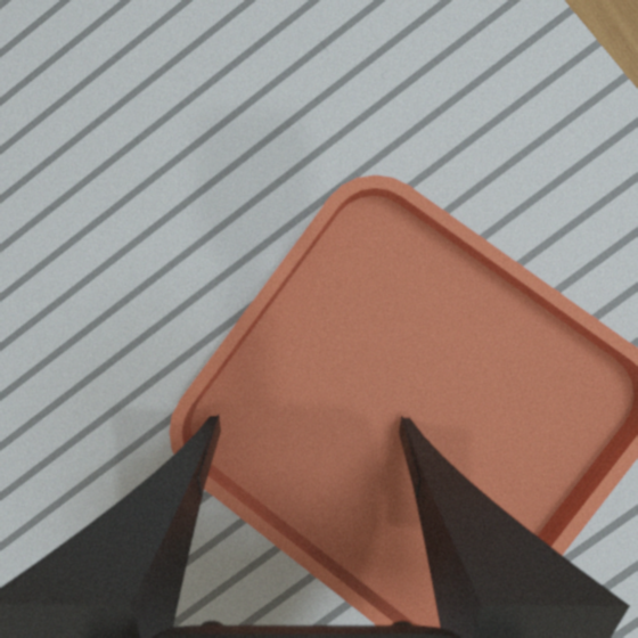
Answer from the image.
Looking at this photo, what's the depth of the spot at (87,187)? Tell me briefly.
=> The spot at (87,187) is at a depth of 0.166 meters.
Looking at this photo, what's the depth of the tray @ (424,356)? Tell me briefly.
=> The tray @ (424,356) is at a depth of 0.154 meters.
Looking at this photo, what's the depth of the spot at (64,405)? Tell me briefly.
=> The spot at (64,405) is at a depth of 0.166 meters.
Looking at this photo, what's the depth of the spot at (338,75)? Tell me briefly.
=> The spot at (338,75) is at a depth of 0.161 meters.
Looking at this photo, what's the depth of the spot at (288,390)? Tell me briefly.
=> The spot at (288,390) is at a depth of 0.157 meters.
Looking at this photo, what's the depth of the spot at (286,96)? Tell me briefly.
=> The spot at (286,96) is at a depth of 0.162 meters.
